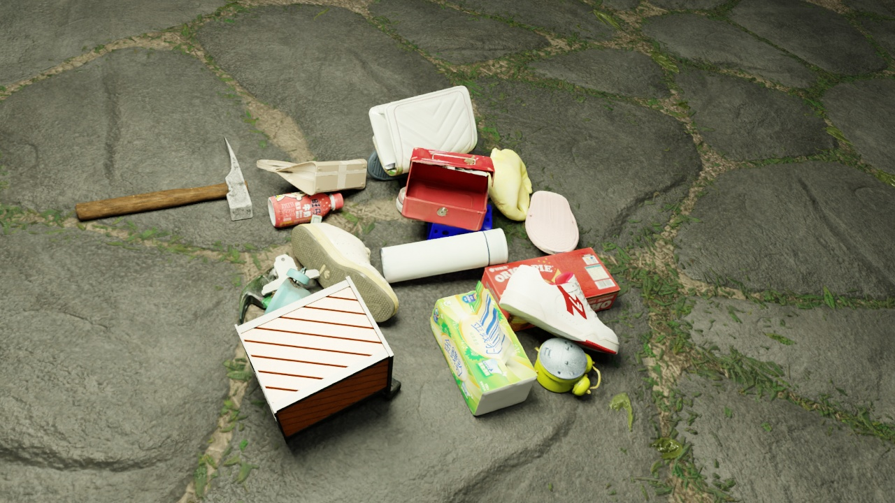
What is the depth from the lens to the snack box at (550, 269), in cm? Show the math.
Opposite edges: (495, 298), (610, 273)
Real span across the line of sight ≈ 21.8 cm
Apparent span = √((610 − 495)² + (298 − 273)²) = 118 px
Focal length ≈ 640 px
Distance from the camera = focal length × real span / apparent span = 640 × 21.8 / 118 = 118.2 cm
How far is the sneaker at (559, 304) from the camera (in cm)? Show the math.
Opposite edges: (502, 292), (619, 343)
Real span across the line of sight ≈ 21.7 cm
Apparent span = √((619 − 502)² + (343 − 292)²) = 128 px
Distance from the camera = focal length × real span / apparent span = 640 × 21.7 / 128 = 108.5 cm
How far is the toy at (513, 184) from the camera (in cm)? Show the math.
Opposite edges: (511, 149), (509, 219)
Real span across the line of sight ≈ 14.6 cm
Apparent span = √((511 − 509)² + (219 − 149)²) = 70 px
Distance from the camera = focal length × real span / apparent span = 640 × 14.6 / 70 = 133.5 cm
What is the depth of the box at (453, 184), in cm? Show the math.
Opposite edges: (407, 178), (487, 195)
Real span across the line of sight ≈ 15.3 cm
Apparent span = √((487 − 407)² + (195 − 178)²) = 82 px
Distance from the camera = focal length × real span / apparent span = 640 × 15.3 / 82 = 119.4 cm
